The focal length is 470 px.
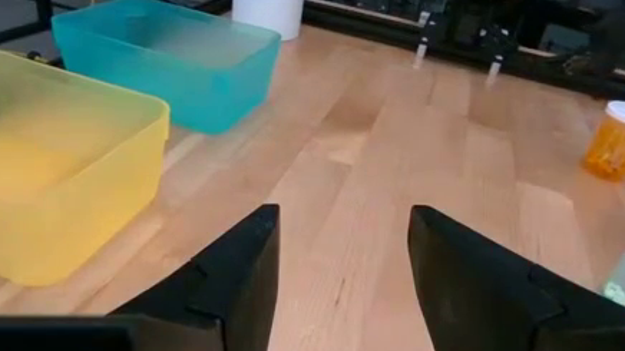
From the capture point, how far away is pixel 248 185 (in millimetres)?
352

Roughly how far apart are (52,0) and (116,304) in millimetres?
3184

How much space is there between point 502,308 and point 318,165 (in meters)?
0.329

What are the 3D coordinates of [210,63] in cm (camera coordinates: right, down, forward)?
(-10.7, -11.6, 47.4)

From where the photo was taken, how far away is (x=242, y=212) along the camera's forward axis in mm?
326

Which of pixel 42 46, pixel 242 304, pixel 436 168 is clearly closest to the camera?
pixel 242 304

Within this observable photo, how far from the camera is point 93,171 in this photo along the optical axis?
0.778ft

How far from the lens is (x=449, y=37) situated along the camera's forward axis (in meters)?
0.670

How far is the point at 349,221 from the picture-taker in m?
0.337

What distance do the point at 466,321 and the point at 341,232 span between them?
249 mm

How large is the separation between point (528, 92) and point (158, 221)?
51.8 centimetres

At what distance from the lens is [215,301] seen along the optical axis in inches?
2.53

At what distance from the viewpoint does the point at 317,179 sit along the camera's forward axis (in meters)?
0.375

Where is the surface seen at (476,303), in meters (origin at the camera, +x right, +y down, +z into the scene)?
(0.025, 0.020, 0.073)

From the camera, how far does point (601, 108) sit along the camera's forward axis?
23.92 inches

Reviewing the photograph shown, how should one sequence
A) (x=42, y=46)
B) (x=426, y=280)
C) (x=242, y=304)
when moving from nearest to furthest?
1. (x=242, y=304)
2. (x=426, y=280)
3. (x=42, y=46)

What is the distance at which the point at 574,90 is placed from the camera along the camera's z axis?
0.648 m

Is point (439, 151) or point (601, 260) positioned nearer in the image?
point (601, 260)

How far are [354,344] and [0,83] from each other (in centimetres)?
31.0

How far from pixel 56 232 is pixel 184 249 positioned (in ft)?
0.255

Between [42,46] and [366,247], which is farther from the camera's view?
[42,46]

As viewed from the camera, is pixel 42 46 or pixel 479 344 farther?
pixel 42 46

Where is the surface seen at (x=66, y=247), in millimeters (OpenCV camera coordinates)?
(-130, 38, 244)
